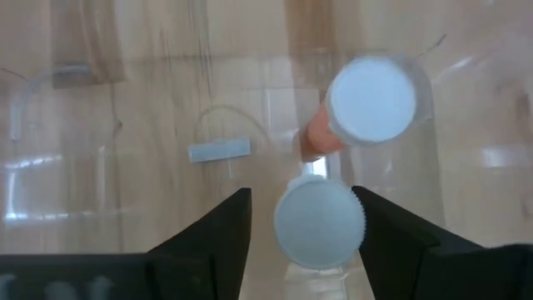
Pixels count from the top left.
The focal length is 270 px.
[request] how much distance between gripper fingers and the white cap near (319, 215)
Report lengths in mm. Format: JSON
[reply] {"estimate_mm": 33}
